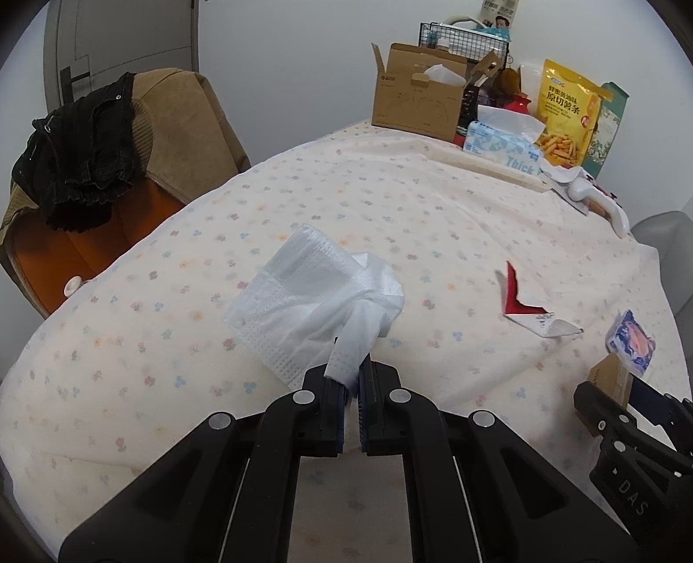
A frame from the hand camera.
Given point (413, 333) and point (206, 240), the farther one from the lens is point (206, 240).
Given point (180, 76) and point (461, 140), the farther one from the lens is point (461, 140).
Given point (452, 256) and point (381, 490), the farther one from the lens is point (452, 256).
